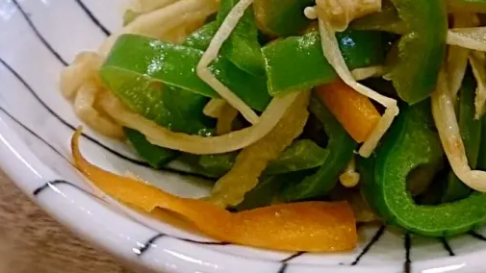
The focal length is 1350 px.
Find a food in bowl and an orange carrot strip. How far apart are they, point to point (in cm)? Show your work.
Food in bowl: pixel (369, 48), depth ≈ 20.3 cm
Orange carrot strip: pixel (237, 223), depth ≈ 19.3 cm
Difference in the image plane ≈ 3.1 cm
Depth difference = 20.3 - 19.3 = 1.0 cm
Straight-line distance = √(difference in the image plane² + depth difference²) = √(3.1² + 1.0²) = 3.3 cm
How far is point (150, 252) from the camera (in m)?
0.17
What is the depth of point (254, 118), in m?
0.20
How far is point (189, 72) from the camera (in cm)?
20.5
